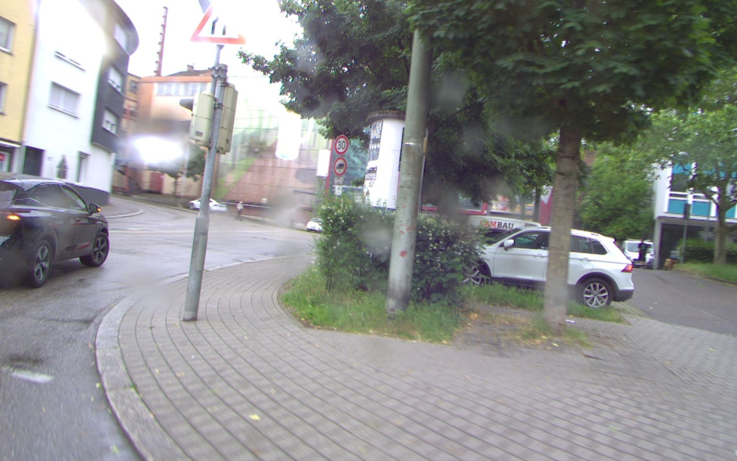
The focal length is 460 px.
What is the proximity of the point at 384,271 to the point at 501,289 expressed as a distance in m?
3.02

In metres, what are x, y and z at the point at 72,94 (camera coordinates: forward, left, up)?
(28.62, 17.48, 7.76)

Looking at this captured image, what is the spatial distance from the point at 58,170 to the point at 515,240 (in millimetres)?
27796

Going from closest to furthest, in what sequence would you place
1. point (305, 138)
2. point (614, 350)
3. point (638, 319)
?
point (614, 350), point (638, 319), point (305, 138)

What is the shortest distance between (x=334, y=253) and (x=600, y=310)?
5.47m

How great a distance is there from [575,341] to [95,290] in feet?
23.7

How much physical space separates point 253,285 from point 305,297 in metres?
2.39

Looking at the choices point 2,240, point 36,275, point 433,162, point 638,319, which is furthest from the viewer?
point 433,162

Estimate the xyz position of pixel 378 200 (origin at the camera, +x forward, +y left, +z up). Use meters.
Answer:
(9.05, -0.21, 0.57)

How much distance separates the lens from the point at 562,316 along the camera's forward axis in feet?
19.3

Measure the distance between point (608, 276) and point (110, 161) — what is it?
1371 inches

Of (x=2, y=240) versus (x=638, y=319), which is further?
(x=638, y=319)

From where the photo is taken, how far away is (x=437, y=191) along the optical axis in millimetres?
18269

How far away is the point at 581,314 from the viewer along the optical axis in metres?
8.37

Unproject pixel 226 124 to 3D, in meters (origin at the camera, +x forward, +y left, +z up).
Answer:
(6.15, 1.84, 1.33)

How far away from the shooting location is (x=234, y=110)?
624 centimetres

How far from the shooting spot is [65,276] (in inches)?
333

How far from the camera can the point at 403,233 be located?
6.01m

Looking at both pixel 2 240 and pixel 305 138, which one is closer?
pixel 2 240

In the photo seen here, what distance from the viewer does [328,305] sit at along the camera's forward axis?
6.97 metres

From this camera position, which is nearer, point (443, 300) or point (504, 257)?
point (443, 300)

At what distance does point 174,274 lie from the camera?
10158 mm

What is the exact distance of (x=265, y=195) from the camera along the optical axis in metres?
59.5
